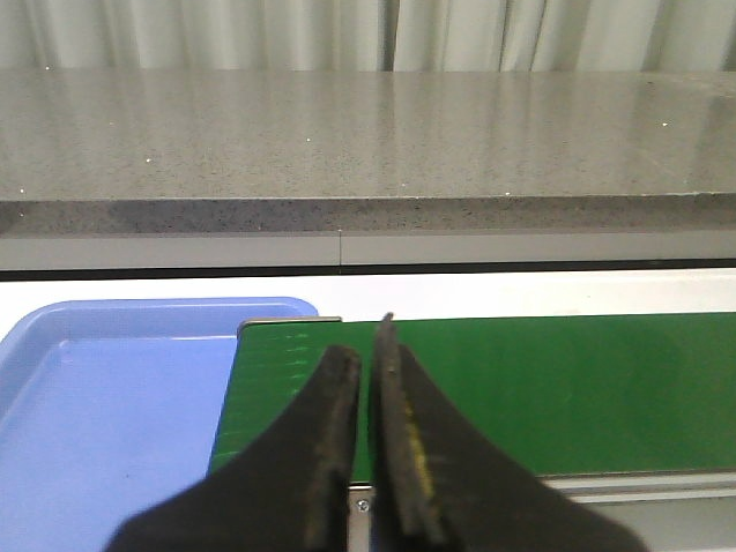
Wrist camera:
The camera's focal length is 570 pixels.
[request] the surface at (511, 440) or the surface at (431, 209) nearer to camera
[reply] surface at (511, 440)
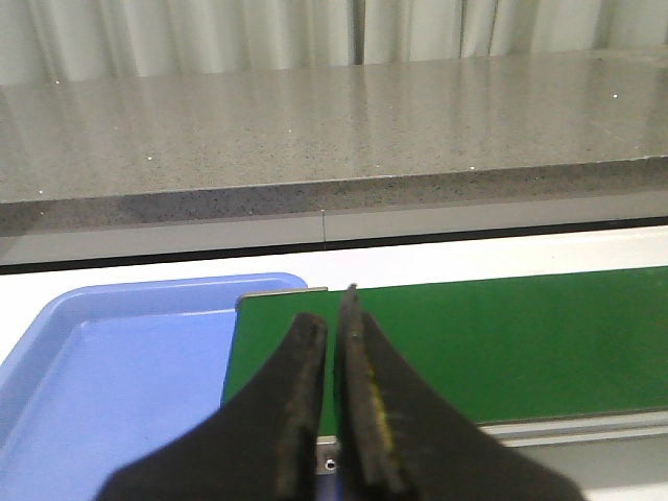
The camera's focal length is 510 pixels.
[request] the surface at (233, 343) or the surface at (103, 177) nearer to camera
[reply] surface at (233, 343)
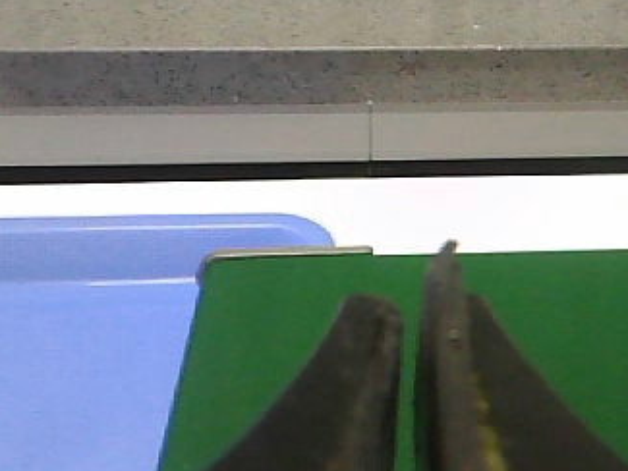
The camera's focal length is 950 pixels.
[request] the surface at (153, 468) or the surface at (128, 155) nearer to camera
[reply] surface at (153, 468)
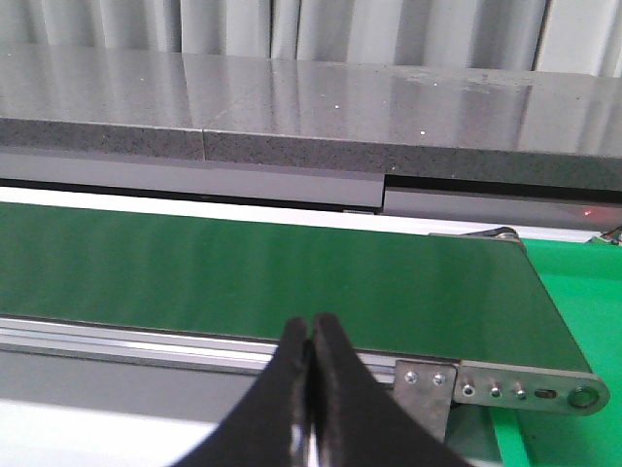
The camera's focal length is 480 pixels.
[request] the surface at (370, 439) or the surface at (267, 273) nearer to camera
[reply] surface at (370, 439)
